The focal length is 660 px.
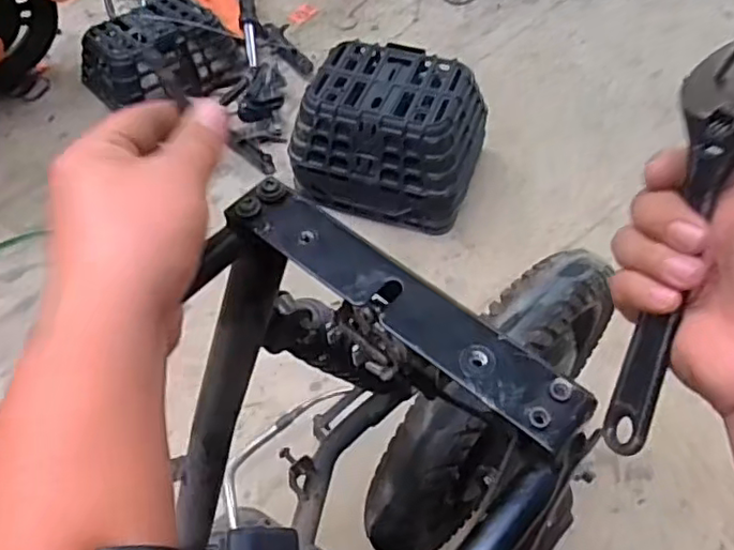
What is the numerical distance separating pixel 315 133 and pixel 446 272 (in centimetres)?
32.7

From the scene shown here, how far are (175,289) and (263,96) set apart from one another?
1.201 metres

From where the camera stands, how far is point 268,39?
1.515m

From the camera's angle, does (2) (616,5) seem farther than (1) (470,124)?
Yes

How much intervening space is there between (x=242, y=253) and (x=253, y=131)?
1.011m

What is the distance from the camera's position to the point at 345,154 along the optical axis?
112.0cm

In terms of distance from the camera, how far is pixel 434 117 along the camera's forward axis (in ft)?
3.483

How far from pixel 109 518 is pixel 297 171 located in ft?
3.339

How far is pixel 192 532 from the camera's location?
0.486 m

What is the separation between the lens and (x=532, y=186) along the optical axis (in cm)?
130.1

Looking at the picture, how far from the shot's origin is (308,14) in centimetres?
161.0

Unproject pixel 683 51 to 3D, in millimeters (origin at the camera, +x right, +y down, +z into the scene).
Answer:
(742, -525, 1543)

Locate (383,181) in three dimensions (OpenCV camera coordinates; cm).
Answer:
(2.8, -16.1, 112.6)

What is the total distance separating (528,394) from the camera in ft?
0.928

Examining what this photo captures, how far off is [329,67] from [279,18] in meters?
0.568

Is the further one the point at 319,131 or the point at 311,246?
the point at 319,131

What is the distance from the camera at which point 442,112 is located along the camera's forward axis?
1.066m

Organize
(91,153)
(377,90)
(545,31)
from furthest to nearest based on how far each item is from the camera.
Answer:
(545,31) > (377,90) > (91,153)

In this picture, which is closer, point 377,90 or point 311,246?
point 311,246

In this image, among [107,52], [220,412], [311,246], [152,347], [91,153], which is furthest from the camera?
[107,52]

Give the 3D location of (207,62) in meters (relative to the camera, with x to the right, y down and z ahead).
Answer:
(-0.347, -0.463, 1.430)

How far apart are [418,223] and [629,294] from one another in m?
0.878

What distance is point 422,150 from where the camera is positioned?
41.74 inches
